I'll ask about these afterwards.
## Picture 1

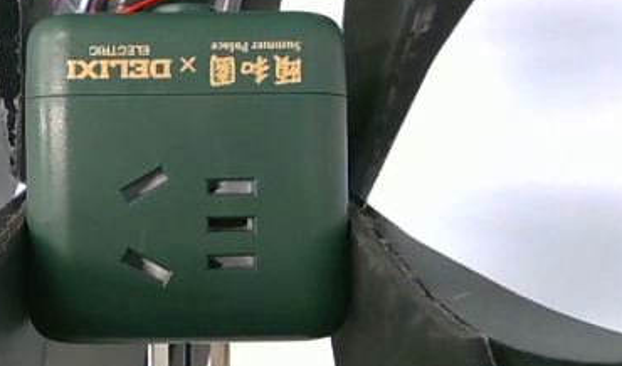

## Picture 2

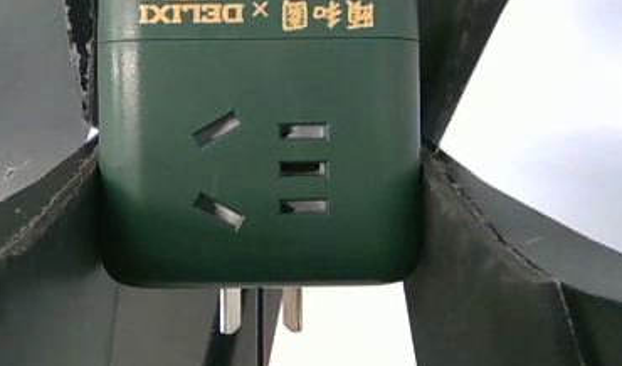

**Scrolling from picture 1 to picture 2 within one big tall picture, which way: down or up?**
down

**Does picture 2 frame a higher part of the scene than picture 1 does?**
no

